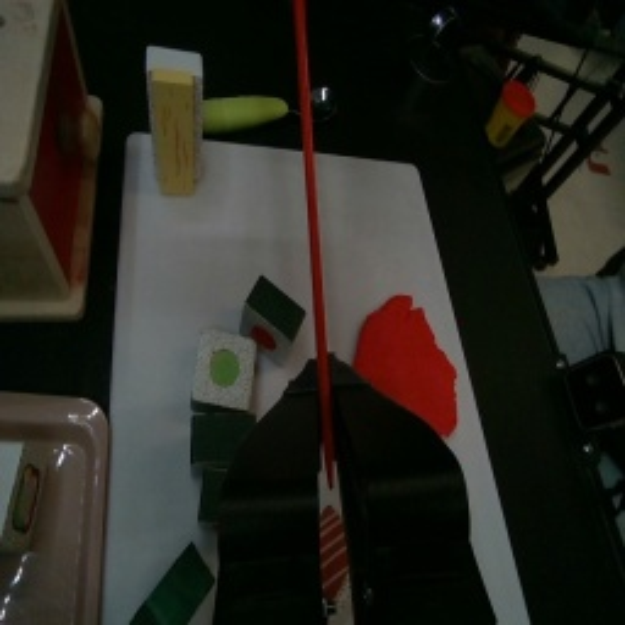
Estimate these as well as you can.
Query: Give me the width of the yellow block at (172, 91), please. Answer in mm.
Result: 28 millimetres.
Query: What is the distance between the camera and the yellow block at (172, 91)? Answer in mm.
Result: 246 millimetres.
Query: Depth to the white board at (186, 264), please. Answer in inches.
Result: 11.3 inches.
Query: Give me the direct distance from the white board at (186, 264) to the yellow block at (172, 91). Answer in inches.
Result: 3.6 inches.
